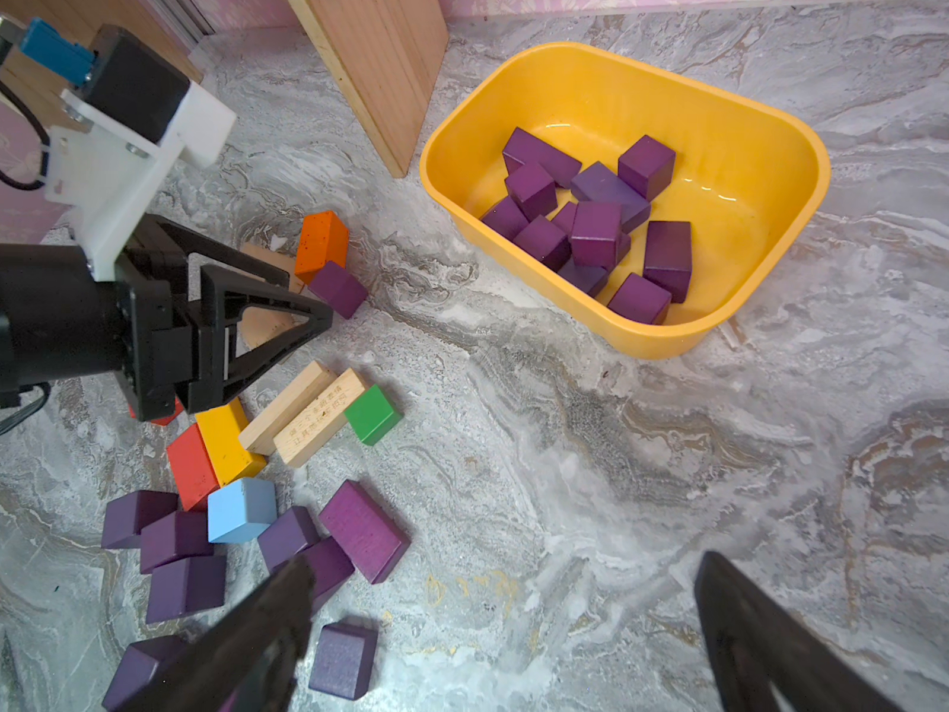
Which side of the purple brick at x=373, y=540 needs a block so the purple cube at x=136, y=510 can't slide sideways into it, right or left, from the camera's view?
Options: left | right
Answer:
left
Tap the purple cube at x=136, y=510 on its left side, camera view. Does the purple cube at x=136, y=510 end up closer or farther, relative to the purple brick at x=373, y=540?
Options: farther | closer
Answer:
closer
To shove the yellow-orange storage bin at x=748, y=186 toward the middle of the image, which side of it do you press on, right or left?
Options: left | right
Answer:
right
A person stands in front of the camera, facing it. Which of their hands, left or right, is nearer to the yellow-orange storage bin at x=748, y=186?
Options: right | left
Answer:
left
